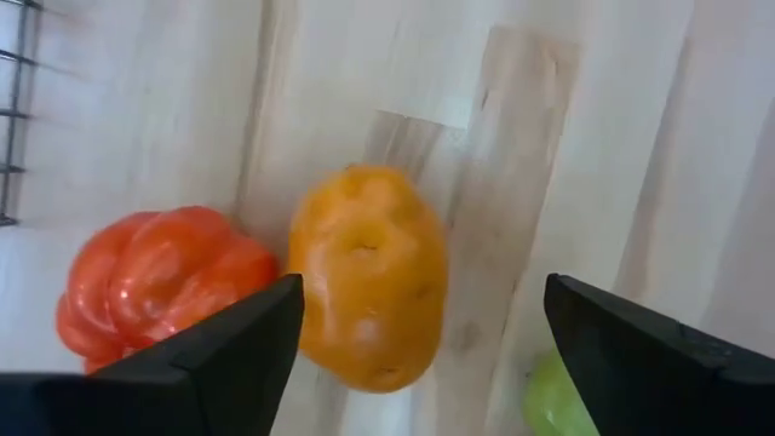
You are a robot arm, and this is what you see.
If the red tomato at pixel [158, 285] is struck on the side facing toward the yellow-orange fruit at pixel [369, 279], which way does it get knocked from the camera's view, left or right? Left
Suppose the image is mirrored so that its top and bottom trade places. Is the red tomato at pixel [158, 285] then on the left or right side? Left
